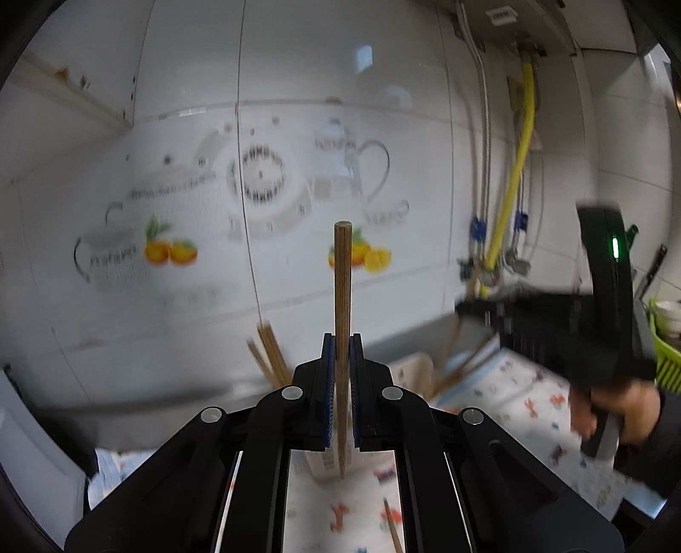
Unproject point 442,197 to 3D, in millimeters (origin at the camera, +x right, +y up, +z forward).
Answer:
(163, 127, 396)

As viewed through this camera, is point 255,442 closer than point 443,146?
Yes

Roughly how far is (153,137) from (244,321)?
25.2 cm

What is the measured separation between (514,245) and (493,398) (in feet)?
1.06

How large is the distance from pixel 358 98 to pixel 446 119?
16.5 centimetres

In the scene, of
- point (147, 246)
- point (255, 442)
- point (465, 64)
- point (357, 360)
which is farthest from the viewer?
point (465, 64)

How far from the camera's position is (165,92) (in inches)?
7.17

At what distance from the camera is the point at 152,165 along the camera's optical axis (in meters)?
0.21

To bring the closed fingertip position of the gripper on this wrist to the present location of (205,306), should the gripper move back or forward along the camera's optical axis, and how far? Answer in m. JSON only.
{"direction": "forward", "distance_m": 0.157}

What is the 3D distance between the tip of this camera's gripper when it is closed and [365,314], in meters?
0.27

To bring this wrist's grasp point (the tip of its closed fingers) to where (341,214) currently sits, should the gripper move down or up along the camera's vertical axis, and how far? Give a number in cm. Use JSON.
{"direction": "up", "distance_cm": 11.3}

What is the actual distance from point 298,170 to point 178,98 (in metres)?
0.17

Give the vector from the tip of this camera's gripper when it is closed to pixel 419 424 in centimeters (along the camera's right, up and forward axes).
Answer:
(2.2, -0.8, -6.6)

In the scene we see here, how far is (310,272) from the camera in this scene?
0.34 metres

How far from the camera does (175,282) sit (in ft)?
0.85

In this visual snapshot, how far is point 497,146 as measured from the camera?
0.42 m

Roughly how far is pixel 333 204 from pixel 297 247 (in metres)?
0.07

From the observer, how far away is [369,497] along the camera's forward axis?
0.26 meters

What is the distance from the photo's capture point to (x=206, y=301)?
0.936 feet

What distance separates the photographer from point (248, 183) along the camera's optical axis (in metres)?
0.27

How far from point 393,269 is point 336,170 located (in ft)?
0.57

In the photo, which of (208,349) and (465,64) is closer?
(208,349)

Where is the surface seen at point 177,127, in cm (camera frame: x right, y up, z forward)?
(-17.7, 15.8, 20.6)

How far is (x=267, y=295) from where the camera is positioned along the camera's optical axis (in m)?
0.32

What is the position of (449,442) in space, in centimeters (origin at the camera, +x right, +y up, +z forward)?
(3.2, -5.0, 6.3)

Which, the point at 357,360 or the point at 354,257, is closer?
the point at 357,360

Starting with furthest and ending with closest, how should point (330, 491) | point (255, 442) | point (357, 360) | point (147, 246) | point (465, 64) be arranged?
point (465, 64)
point (330, 491)
point (147, 246)
point (357, 360)
point (255, 442)
